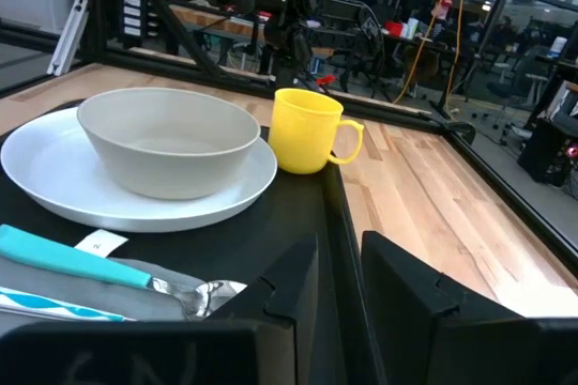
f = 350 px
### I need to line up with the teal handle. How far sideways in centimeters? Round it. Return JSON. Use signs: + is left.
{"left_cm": 18}

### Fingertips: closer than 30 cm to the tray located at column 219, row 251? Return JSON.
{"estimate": true}

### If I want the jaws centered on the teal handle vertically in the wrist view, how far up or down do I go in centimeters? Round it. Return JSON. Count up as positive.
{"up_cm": -7}

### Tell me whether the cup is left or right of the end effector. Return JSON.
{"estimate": "left"}

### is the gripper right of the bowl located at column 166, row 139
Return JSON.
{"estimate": true}

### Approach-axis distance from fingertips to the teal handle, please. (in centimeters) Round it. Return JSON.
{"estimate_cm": 11}

